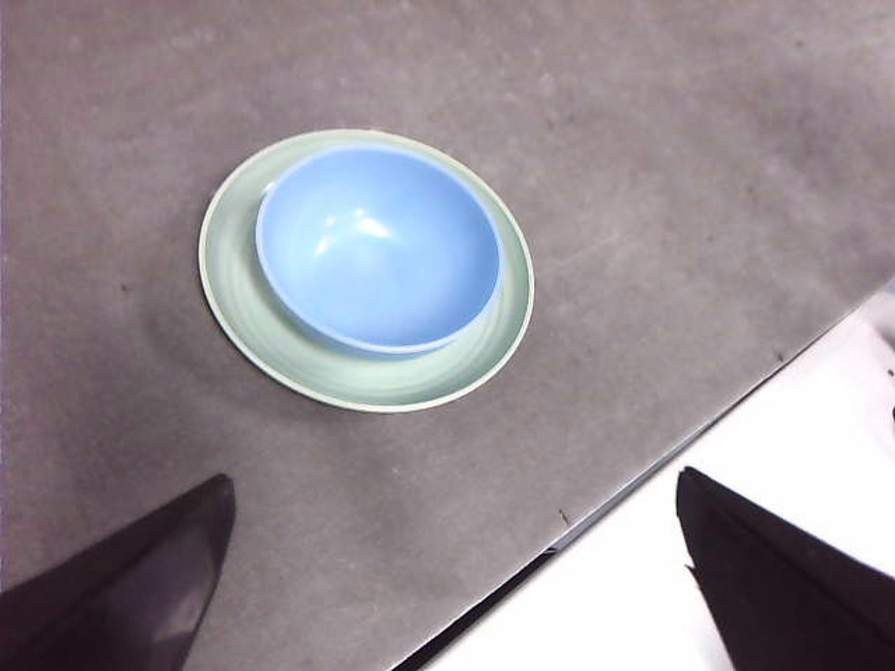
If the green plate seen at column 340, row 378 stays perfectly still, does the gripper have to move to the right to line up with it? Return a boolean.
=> false
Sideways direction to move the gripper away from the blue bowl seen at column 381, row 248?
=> right
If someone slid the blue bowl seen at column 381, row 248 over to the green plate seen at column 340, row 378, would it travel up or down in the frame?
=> down
